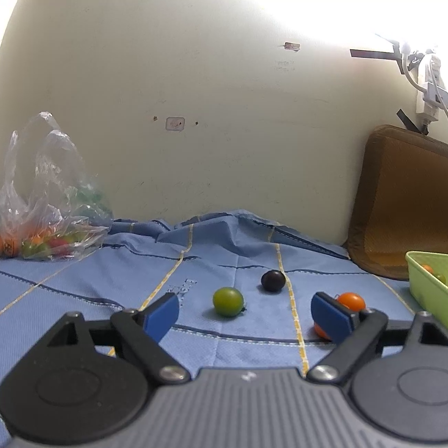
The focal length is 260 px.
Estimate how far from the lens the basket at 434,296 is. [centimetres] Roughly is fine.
24 centimetres.

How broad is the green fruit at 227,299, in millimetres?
31 millimetres.

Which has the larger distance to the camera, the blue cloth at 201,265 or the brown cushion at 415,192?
The brown cushion.

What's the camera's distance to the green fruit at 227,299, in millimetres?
245 millimetres.

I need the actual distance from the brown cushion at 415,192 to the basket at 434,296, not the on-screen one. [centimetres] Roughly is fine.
30 centimetres.

